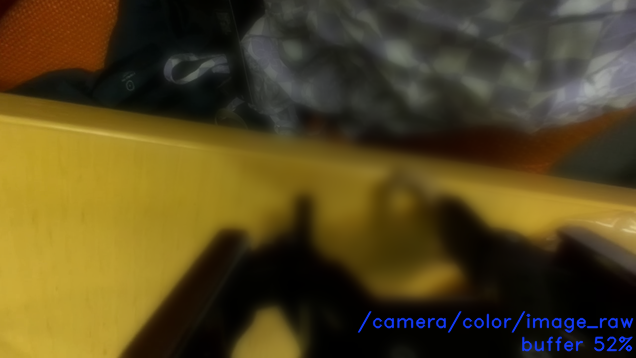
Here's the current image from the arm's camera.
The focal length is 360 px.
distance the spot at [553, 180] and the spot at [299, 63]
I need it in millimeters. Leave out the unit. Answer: 179
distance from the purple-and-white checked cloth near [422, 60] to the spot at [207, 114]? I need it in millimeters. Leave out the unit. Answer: 274
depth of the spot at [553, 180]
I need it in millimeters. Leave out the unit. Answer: 188
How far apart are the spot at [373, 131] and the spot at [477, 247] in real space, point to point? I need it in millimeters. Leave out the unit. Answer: 198
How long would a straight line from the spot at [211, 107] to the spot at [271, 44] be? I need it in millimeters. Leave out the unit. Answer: 116
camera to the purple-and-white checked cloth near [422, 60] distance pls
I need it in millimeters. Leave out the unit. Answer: 179
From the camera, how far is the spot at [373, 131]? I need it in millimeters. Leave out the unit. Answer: 309
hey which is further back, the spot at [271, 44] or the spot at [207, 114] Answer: spot at [207, 114]
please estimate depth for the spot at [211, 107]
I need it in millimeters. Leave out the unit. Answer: 388
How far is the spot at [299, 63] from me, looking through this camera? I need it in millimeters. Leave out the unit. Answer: 269
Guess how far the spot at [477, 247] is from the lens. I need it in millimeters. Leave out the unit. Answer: 122
